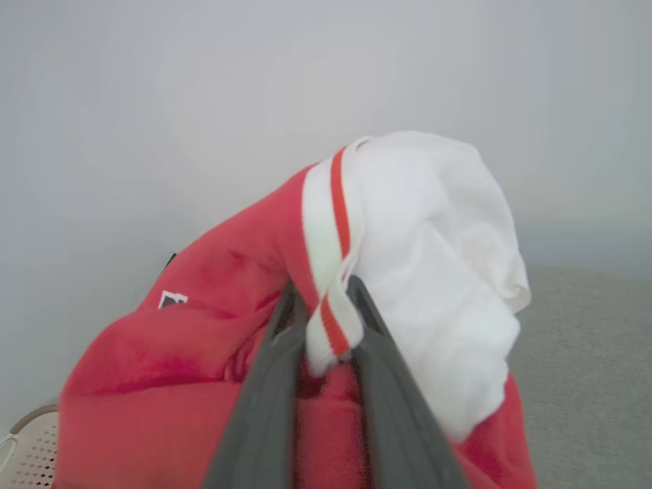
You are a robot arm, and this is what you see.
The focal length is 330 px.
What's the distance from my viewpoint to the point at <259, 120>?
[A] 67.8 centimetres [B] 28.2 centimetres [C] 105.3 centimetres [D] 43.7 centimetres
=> [D]
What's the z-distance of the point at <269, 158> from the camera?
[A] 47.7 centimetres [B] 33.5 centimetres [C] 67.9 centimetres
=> [A]
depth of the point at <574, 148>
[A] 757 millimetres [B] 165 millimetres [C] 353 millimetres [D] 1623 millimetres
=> [C]
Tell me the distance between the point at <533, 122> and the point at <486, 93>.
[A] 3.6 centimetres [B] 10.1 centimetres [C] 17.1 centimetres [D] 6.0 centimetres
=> [D]
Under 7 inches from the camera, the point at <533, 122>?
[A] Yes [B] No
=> [B]
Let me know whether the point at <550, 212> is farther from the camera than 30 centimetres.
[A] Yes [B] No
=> [A]
